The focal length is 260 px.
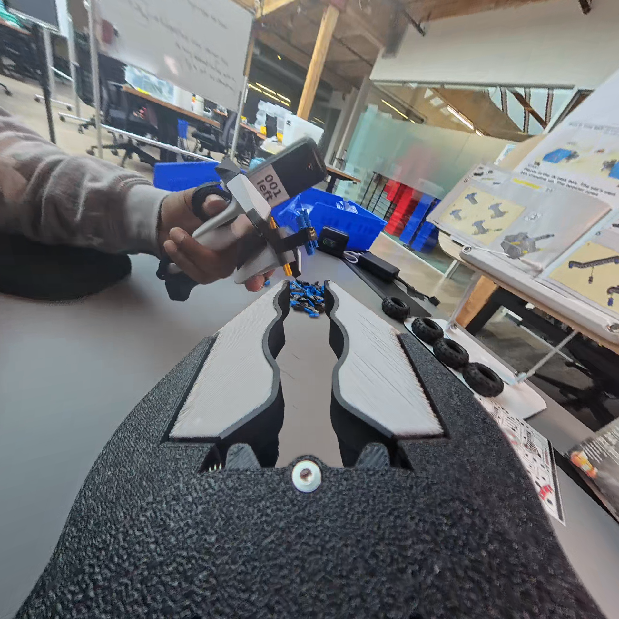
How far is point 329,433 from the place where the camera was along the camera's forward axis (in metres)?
0.246

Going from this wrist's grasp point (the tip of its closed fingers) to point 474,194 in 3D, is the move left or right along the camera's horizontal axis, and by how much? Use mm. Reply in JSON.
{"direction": "right", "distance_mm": 279}

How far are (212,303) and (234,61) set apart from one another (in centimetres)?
246.5

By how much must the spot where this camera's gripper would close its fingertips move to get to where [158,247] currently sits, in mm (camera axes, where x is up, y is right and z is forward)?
(50, -157, 117)

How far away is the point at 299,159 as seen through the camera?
0.889 feet

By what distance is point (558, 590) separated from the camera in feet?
0.135

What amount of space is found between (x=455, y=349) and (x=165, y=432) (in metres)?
0.467

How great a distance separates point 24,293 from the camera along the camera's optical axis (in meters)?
0.248

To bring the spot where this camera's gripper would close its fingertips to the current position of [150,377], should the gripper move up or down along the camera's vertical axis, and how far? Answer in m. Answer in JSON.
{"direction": "down", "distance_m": 0.074}

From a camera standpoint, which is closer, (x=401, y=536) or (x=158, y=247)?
(x=401, y=536)

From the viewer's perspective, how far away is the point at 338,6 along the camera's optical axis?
4001 mm

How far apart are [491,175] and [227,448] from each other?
21.74 inches

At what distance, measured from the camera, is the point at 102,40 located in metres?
1.603

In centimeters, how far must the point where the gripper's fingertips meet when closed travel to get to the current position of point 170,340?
19.1

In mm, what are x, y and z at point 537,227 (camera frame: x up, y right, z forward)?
(118, 328, 373)

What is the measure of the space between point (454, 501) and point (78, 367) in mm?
273

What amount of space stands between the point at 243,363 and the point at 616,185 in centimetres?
52.8

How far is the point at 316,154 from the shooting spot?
0.882 feet

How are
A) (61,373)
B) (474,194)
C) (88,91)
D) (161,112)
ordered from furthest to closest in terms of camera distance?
(88,91)
(161,112)
(474,194)
(61,373)

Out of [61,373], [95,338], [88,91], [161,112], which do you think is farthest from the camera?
[88,91]

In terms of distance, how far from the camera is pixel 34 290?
0.249m

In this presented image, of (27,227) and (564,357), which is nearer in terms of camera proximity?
(27,227)

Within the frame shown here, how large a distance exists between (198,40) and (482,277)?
287.2 centimetres

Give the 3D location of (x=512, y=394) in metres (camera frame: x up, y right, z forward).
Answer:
(-0.136, 0.324, 0.416)

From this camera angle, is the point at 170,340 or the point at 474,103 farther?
the point at 474,103

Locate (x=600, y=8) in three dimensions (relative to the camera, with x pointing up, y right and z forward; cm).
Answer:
(306.8, 297.3, 265.0)

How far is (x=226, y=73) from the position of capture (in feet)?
6.410
